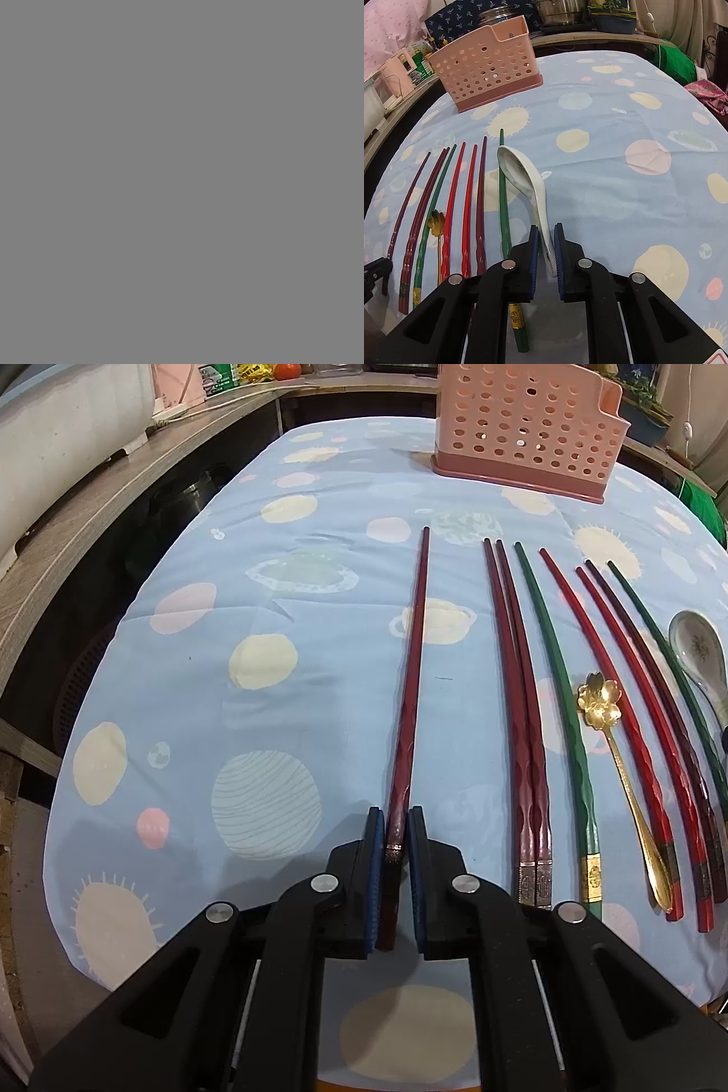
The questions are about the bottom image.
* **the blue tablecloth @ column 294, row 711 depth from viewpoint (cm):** 15.1
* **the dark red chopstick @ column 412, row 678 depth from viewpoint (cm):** 15.3
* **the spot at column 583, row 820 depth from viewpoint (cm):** 11.8
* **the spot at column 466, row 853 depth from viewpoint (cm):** 12.0
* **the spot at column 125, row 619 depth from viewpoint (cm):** 19.4
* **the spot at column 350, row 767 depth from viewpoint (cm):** 13.9
